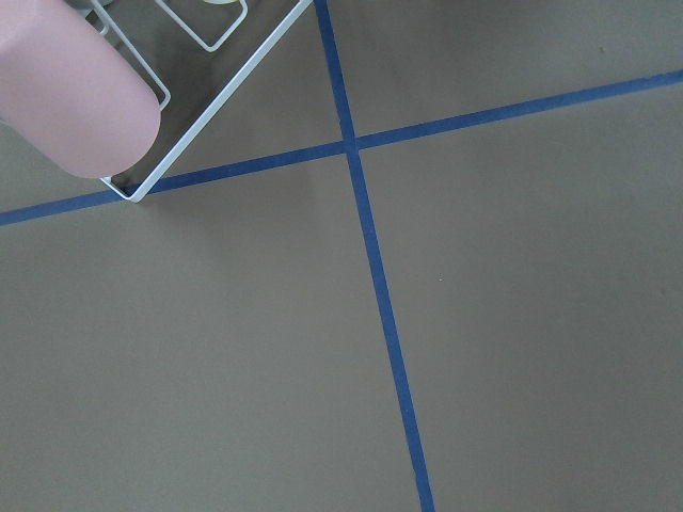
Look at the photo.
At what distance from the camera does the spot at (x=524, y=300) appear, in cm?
About 37.6 cm
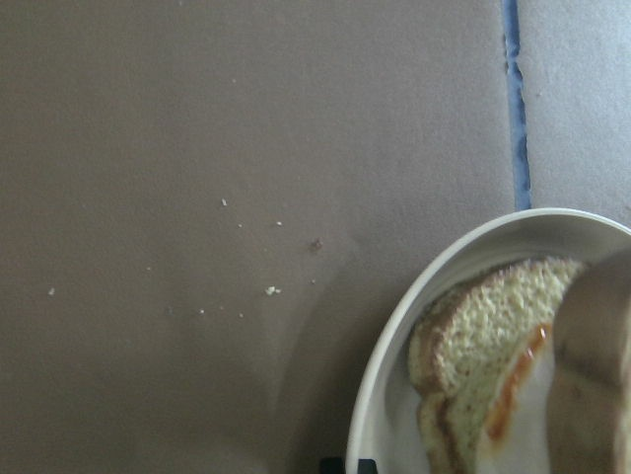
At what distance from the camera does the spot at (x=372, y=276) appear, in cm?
About 18.1 cm
